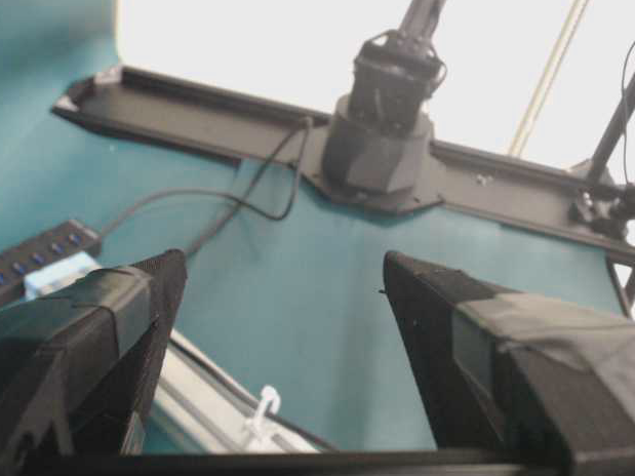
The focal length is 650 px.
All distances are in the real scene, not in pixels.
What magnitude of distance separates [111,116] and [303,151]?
0.239 meters

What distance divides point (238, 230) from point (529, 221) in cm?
35.1

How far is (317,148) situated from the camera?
80.9 cm

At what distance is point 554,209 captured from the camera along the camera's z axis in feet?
2.689

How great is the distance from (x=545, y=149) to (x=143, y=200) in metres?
0.831

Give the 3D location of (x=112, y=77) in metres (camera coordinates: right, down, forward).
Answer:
(-0.272, -0.213, 0.859)

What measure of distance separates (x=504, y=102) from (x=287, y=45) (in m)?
0.406

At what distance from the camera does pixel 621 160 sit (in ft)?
2.727

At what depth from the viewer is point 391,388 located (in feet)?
1.865

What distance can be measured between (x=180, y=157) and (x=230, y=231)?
147 millimetres

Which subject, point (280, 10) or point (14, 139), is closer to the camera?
point (14, 139)

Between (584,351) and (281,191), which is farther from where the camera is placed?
(281,191)

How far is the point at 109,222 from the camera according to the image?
0.658 meters

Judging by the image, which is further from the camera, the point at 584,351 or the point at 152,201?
the point at 152,201

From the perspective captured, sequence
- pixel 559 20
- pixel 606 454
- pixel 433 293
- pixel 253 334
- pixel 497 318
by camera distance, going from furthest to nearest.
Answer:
pixel 559 20, pixel 253 334, pixel 433 293, pixel 497 318, pixel 606 454

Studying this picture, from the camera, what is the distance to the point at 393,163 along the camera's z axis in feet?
2.379

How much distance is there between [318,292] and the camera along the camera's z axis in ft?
2.108

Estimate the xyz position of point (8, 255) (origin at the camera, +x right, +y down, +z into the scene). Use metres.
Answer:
(-0.272, 0.016, 0.568)

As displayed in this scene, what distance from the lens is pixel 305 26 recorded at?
1.135 m

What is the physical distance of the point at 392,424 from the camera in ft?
1.766

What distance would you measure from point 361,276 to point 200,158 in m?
0.255

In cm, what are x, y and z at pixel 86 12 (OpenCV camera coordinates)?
(-27.8, -27.2, 77.8)

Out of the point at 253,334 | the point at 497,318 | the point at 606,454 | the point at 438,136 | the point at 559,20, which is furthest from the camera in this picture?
the point at 559,20
